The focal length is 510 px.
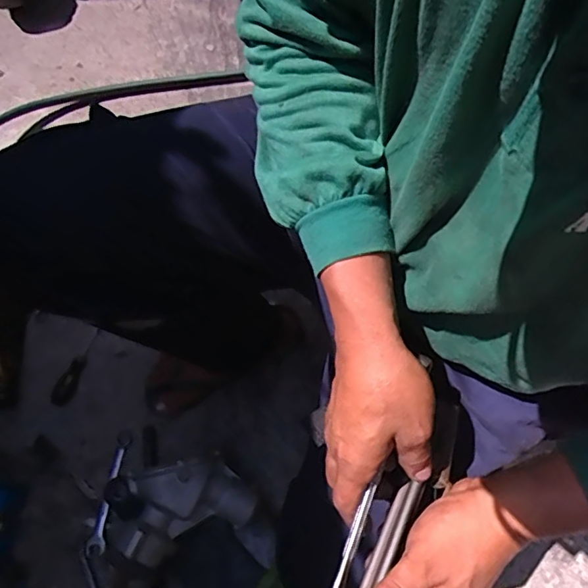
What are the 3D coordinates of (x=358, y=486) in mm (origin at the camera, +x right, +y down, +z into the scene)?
(44, 133, 350)

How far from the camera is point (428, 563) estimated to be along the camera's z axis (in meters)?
0.334

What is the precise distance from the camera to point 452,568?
0.329m

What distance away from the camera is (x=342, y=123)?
329 millimetres

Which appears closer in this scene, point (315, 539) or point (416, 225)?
point (416, 225)

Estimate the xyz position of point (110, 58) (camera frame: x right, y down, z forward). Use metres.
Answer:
(-0.418, -0.537, 1.154)

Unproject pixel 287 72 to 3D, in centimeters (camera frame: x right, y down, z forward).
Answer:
(-0.4, -14.4, 32.8)

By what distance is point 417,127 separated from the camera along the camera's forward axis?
11.24 inches

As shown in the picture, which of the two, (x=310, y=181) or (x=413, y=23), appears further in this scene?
(x=310, y=181)

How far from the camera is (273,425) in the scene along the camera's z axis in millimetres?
761

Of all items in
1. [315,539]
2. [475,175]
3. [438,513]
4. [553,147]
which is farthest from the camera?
[315,539]

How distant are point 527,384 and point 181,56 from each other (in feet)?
3.381

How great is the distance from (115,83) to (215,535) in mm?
918

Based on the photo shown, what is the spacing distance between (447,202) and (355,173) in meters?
0.063

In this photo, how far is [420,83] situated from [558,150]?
0.272 feet

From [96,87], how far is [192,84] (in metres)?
0.231

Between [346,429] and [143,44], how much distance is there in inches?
43.93

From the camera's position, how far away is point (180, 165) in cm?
37.7

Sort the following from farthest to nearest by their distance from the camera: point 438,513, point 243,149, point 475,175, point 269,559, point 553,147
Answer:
point 269,559 → point 243,149 → point 438,513 → point 475,175 → point 553,147

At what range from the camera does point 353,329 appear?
332 mm

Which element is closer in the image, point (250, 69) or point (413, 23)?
point (413, 23)

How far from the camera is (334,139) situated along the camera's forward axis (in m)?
0.334

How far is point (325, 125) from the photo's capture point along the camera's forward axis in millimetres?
328
